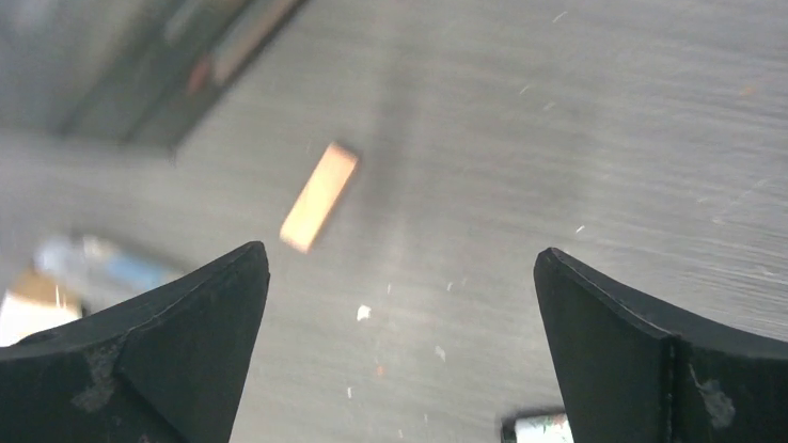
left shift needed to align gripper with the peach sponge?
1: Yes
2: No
1
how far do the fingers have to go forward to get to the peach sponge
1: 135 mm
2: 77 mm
1
